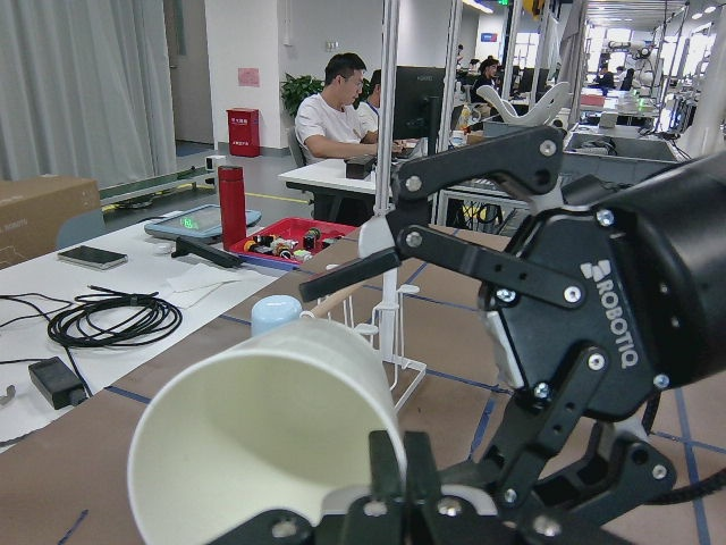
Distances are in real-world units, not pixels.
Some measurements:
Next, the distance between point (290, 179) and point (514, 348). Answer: 2177 millimeters.
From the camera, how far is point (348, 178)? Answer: 2285 millimeters.
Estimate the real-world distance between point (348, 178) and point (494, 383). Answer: 1651 millimeters.
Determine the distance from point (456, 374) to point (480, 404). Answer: 76 millimeters.
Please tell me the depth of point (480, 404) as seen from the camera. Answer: 709 millimeters.
